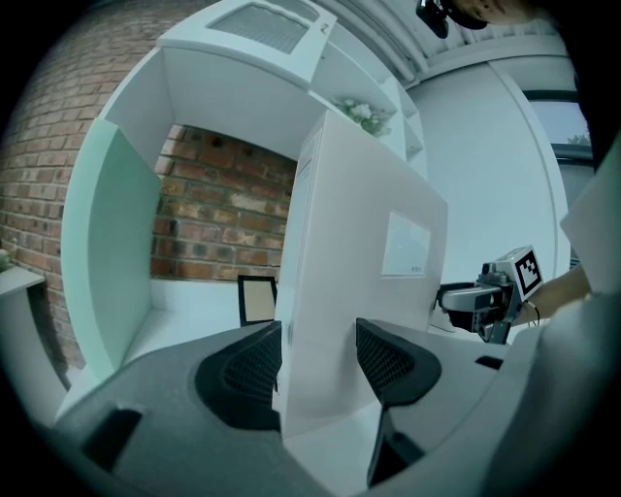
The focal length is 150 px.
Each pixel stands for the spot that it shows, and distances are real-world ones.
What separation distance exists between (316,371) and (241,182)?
1.679 feet

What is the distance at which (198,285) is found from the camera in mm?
322

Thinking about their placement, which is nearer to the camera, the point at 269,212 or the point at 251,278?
the point at 251,278

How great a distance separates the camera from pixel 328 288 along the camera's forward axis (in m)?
0.093

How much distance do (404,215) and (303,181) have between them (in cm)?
8.9

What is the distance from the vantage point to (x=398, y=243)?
0.113 meters

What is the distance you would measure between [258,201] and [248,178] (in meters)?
0.085

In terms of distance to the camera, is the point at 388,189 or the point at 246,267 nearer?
the point at 388,189

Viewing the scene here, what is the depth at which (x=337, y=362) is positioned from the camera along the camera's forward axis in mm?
98

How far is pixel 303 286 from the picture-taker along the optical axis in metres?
0.086

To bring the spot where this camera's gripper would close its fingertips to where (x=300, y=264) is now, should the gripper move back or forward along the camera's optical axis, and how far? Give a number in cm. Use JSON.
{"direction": "back", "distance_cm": 2.5}

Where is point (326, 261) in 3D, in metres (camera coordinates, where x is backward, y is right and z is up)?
(-0.092, 0.007, -0.008)

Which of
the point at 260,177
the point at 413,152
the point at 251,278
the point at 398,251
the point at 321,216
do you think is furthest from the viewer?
the point at 413,152

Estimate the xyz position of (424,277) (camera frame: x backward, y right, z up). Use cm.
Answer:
(-13.0, 11.3, -2.9)

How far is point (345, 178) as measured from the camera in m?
0.094

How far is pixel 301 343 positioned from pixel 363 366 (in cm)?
4.4

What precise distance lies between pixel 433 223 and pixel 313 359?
17.3 centimetres

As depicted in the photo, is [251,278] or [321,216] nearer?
[321,216]

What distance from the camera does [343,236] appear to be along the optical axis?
0.312 ft

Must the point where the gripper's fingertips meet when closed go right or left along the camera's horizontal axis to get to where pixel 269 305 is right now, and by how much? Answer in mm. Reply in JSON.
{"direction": "left", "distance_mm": 132}

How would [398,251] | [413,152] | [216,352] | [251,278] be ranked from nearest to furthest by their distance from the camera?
[216,352]
[398,251]
[251,278]
[413,152]

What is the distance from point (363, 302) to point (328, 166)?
99mm

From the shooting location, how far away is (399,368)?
0.158ft

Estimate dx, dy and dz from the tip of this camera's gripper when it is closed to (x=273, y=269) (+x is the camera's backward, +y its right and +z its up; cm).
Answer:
(-40.5, -15.9, -2.0)

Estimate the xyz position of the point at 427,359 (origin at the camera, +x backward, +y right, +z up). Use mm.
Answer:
(-39, 42, -41)

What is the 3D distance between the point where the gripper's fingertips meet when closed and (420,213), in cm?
13.0

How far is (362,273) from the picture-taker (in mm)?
102
